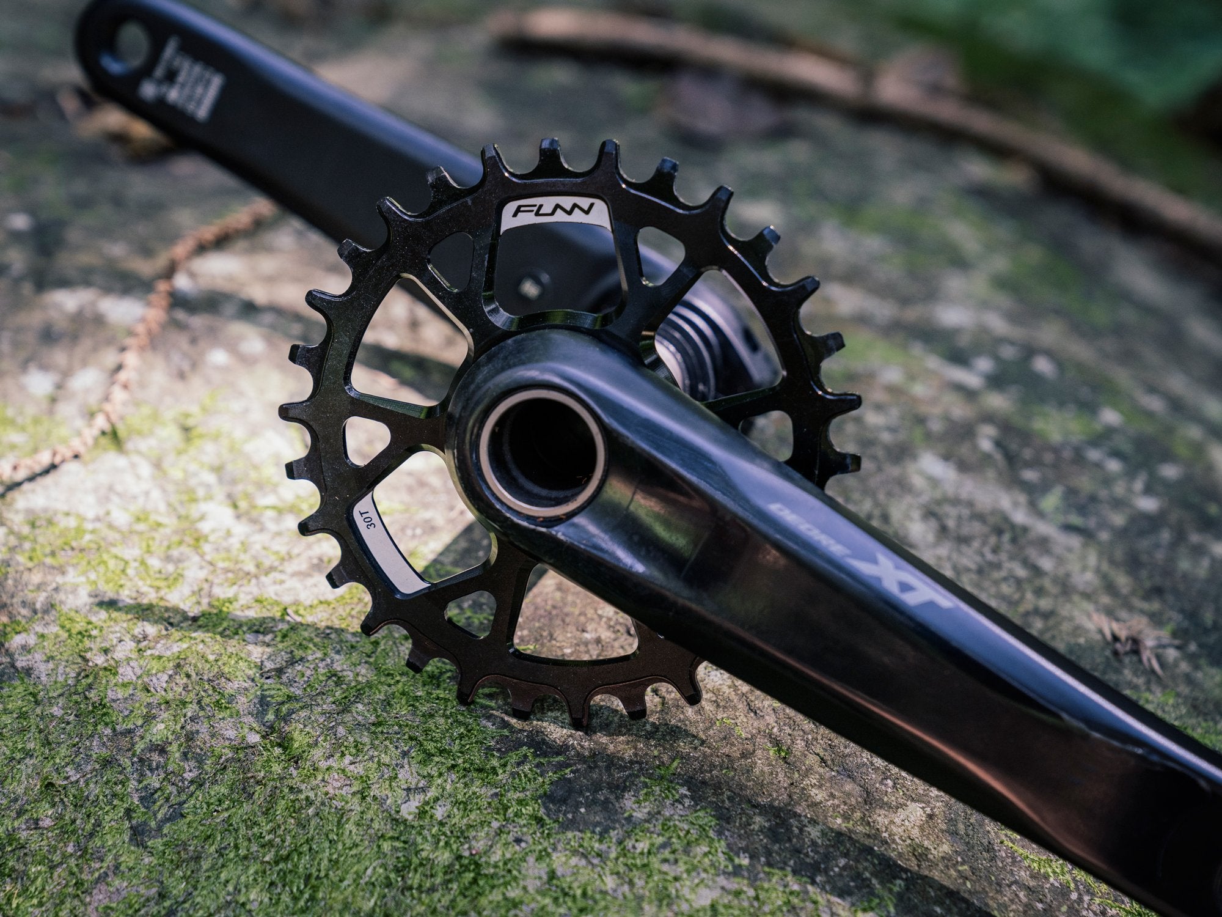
- Does the gap between the lens and the bicycle component at pixel <525, 413> exceed 20 centimeters? Answer yes or no.
- yes
- The surface at <60, 765> is how far from the camera?
- roughly 31.3 centimeters
- From where this photo was taken, how far away is the surface at <313, 596>?
- roughly 35.2 centimeters
- closer to camera: the surface at <131, 417> or the surface at <588, 721>?
- the surface at <588, 721>
- Please determine how far apart the bicycle component at pixel <525, 413> and the surface at <588, 721> are.
- roughly 7.0 centimeters
